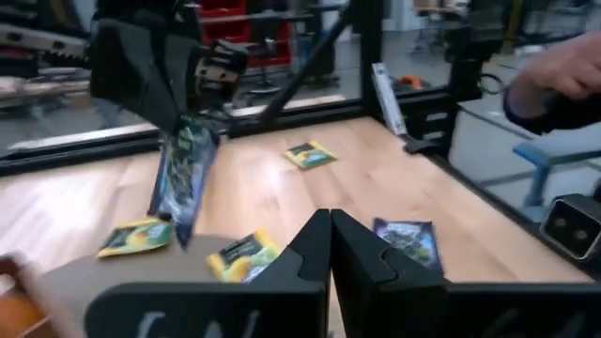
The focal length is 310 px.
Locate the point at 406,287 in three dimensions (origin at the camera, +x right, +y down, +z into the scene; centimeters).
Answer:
(1.9, 2.1, 5.5)

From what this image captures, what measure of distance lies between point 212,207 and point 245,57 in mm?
201

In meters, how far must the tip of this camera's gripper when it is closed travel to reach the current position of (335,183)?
0.320

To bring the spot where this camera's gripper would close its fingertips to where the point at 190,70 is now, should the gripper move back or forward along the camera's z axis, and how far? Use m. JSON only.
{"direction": "forward", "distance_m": 0.126}

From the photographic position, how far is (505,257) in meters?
0.290

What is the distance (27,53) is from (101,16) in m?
0.051

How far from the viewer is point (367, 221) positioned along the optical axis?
351 millimetres

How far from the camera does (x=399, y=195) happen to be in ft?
1.277

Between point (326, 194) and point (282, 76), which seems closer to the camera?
point (326, 194)

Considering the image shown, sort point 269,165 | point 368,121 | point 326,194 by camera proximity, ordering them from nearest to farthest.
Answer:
point 326,194 < point 269,165 < point 368,121

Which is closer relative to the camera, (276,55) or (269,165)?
(269,165)

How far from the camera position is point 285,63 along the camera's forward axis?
3610 millimetres

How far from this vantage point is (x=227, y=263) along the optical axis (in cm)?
30.1

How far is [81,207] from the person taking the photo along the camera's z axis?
420 mm

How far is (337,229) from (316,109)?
58.5cm

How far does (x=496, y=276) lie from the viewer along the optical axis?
0.893ft

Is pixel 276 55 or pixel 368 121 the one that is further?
pixel 276 55

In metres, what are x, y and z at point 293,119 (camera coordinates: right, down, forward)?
(-0.019, -0.105, 0.613)

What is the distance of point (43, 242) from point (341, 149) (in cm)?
42.6

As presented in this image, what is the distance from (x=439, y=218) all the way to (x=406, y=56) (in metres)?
4.338

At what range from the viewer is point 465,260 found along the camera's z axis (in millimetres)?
291

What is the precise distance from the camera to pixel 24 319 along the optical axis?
0.739ft

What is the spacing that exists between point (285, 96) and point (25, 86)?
64.33 inches

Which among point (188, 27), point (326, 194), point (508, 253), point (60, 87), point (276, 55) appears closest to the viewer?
point (188, 27)

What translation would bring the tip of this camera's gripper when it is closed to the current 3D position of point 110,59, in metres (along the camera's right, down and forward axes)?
(-0.138, -0.094, 0.091)

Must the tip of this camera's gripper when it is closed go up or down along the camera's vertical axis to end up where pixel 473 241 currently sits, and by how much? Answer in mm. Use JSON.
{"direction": "down", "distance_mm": 53}

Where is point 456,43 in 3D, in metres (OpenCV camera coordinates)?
(0.317, -0.264, 0.623)
